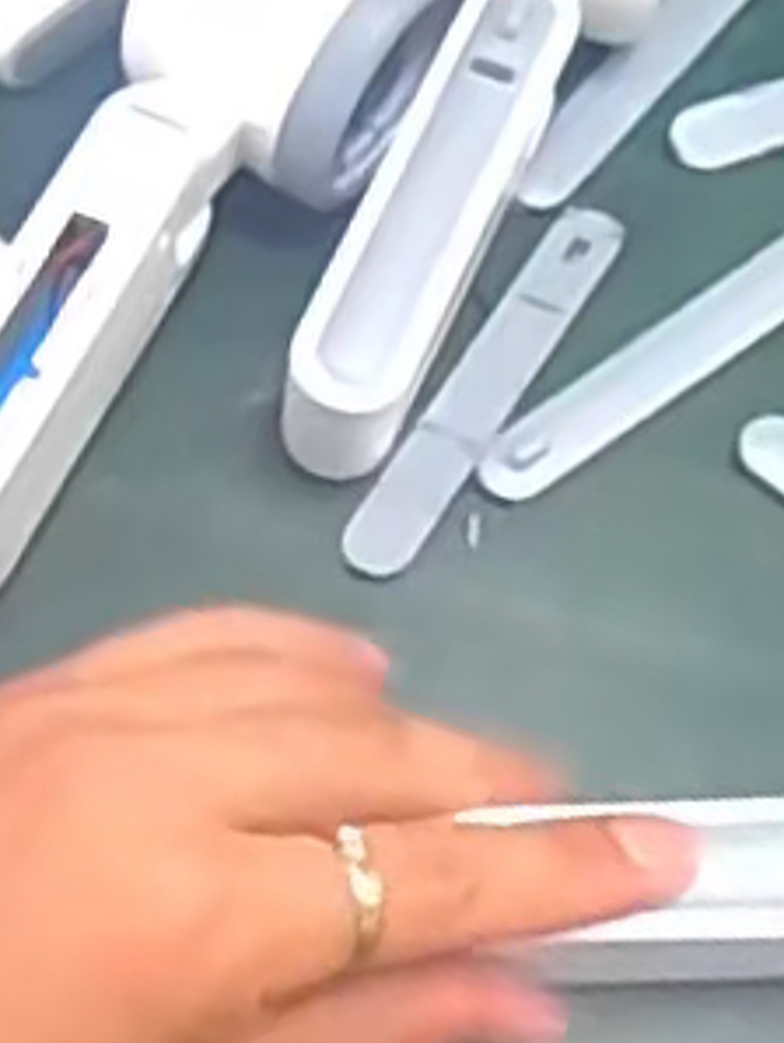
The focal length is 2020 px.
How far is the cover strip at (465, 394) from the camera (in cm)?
41.6
